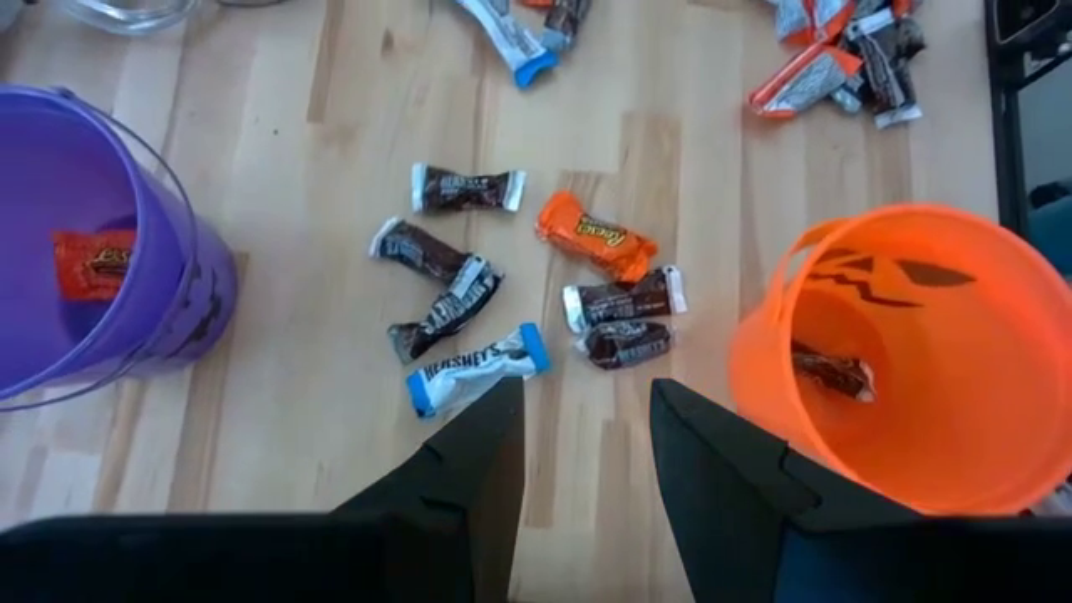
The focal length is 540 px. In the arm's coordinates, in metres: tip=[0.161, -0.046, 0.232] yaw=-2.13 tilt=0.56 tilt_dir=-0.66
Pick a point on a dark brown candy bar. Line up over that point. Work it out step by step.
Dark brown candy bar: pixel (620, 344)
Spot straight below the gripper: (533, 415)
Offset right in the picture ~ 0.054 m
Offset up in the picture ~ 0.043 m
Picture right, in the arm's axes = (cos(yaw), sin(yaw)) = (cos(-2.13), sin(-2.13)) = (-0.531, -0.848)
Picture up, in the arm's axes = (-sin(yaw), cos(yaw)) = (0.848, -0.531)
Move = offset right * picture right + offset up * picture up = 0.054 * (-0.531, -0.848) + 0.043 * (0.848, -0.531) = (0.008, -0.069) m
Goal = tip + move = (0.161, -0.046) + (0.008, -0.069) = (0.169, -0.115) m
Distance to move = sqrt(0.008**2 + (-0.069)**2) = 0.069 m
Lined up before the move (within 0.02 m)? 0.069 >= 0.02, so no
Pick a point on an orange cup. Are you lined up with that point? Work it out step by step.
Orange cup: pixel (922, 293)
Spot straight below the gripper: (533, 415)
Offset right in the picture ~ 0.227 m
Offset up in the picture ~ 0.069 m
Picture right, in the arm's axes = (cos(yaw), sin(yaw)) = (cos(-2.13), sin(-2.13)) = (-0.531, -0.848)
Picture up, in the arm's axes = (-sin(yaw), cos(yaw)) = (0.848, -0.531)
Move = offset right * picture right + offset up * picture up = 0.227 * (-0.531, -0.848) + 0.069 * (0.848, -0.531) = (-0.062, -0.229) m
Goal = tip + move = (0.161, -0.046) + (-0.062, -0.229) = (0.099, -0.275) m
Distance to move = sqrt((-0.062)**2 + (-0.229)**2) = 0.237 m
Lined up (within 0.02 m)? 0.237 >= 0.02, so no
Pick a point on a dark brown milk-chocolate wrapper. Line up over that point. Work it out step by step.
Dark brown milk-chocolate wrapper: pixel (649, 298)
Spot straight below the gripper: (533, 415)
Offset right in the picture ~ 0.076 m
Offset up in the picture ~ 0.075 m
Picture right, in the arm's axes = (cos(yaw), sin(yaw)) = (cos(-2.13), sin(-2.13)) = (-0.531, -0.848)
Picture up, in the arm's axes = (-sin(yaw), cos(yaw)) = (0.848, -0.531)
Move = offset right * picture right + offset up * picture up = 0.076 * (-0.531, -0.848) + 0.075 * (0.848, -0.531) = (0.023, -0.104) m
Goal = tip + move = (0.161, -0.046) + (0.023, -0.104) = (0.184, -0.150) m
Distance to move = sqrt(0.023**2 + (-0.104)**2) = 0.107 m
Lined up before the move (within 0.02 m)? 0.107 >= 0.02, so no
